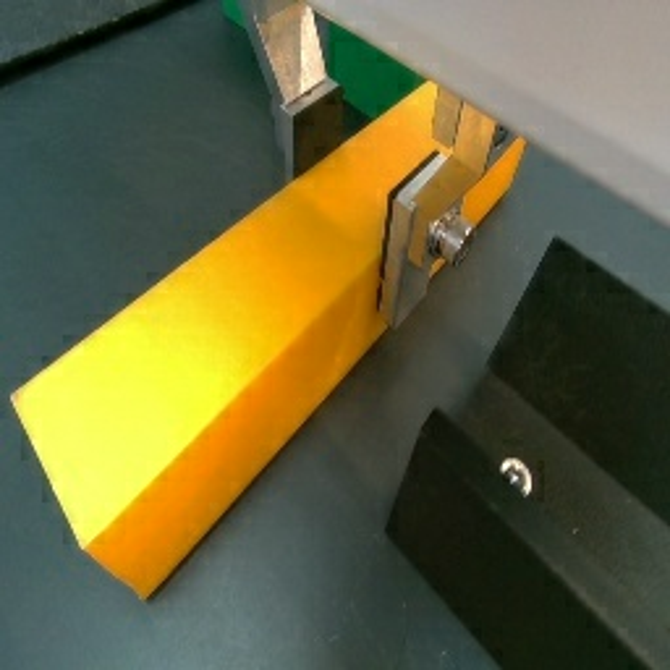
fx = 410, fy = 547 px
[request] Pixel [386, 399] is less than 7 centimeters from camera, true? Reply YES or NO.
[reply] NO
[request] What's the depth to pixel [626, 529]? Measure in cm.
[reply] Somewhere near 11.9 centimeters.
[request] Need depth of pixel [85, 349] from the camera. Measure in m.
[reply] Estimated at 0.098 meters.
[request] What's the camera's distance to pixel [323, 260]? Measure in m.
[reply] Its depth is about 0.119 meters.
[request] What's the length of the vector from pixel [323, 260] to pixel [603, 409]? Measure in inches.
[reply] roughly 3.7 inches
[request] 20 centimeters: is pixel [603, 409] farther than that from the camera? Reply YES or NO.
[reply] NO
